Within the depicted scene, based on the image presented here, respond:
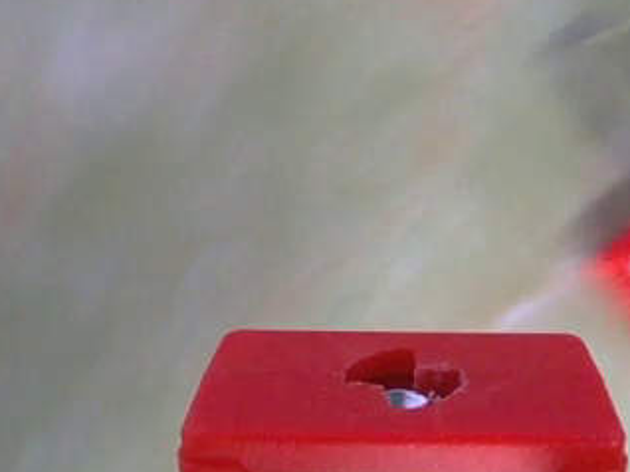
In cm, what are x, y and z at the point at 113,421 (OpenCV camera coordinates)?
(-5.5, 5.1, 21.9)

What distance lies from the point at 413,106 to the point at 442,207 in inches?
1.30

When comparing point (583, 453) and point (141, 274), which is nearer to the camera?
point (583, 453)

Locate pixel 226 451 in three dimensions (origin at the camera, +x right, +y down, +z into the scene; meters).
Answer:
(-0.007, 0.018, 0.065)

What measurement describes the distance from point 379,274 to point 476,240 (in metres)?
0.03

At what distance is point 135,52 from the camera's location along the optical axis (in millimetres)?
241

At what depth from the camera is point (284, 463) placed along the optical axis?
0.07 m

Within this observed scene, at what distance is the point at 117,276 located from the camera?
22.7 cm

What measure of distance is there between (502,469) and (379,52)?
196 millimetres

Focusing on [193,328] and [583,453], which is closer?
[583,453]

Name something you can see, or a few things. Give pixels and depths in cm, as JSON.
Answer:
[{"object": "red padlock", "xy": [405, 439], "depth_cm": 6.4}]

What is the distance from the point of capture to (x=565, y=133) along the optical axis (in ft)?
0.78

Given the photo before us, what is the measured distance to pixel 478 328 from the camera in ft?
0.74

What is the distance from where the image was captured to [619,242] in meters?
0.21

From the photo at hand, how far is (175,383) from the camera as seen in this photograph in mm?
221

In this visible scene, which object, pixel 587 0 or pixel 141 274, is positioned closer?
pixel 141 274

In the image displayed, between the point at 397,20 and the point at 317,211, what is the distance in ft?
0.22

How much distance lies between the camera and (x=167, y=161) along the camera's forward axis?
0.23 metres
